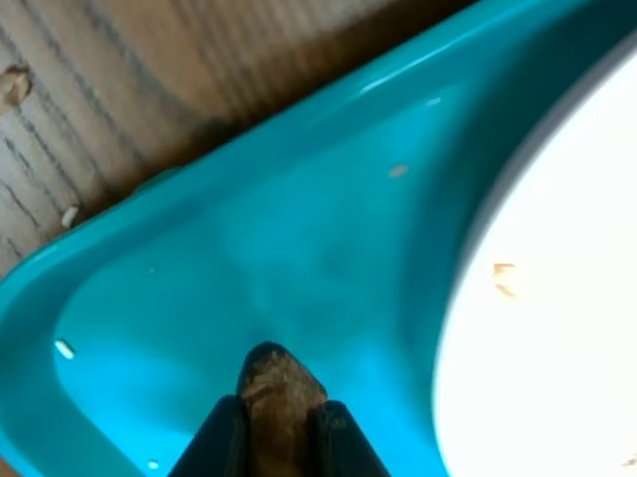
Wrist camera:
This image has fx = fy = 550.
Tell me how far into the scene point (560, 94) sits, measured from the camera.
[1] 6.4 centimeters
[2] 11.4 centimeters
2
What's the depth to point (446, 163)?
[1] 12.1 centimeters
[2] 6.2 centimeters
1
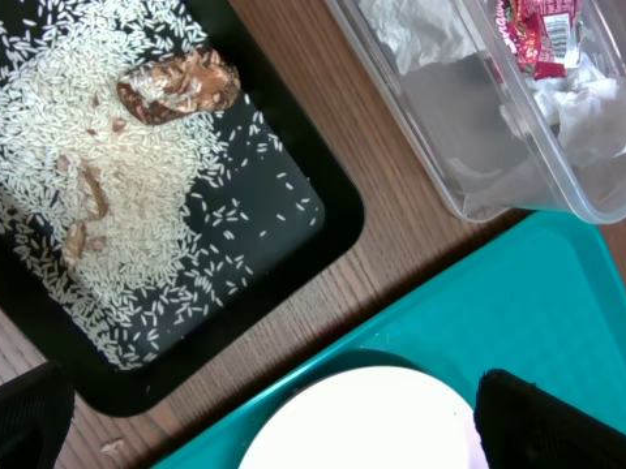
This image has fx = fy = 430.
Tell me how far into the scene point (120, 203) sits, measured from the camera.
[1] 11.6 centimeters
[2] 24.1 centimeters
2
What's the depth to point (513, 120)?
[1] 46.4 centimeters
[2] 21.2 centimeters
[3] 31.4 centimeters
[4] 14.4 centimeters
2
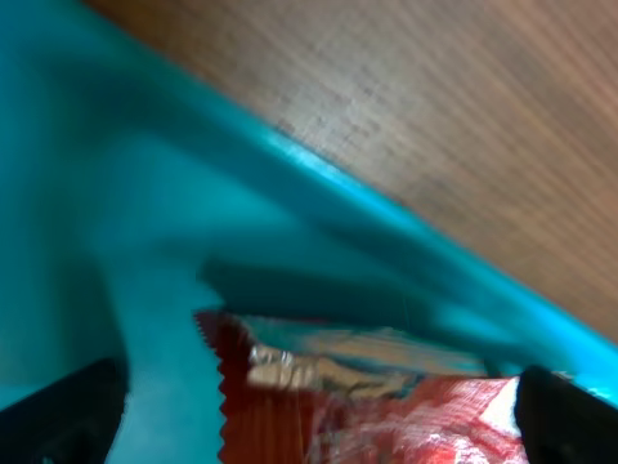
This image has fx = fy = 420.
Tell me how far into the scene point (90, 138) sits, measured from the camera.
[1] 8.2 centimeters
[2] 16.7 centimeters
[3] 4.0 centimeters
1
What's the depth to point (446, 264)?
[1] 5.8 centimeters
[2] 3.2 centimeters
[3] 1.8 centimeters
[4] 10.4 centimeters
4
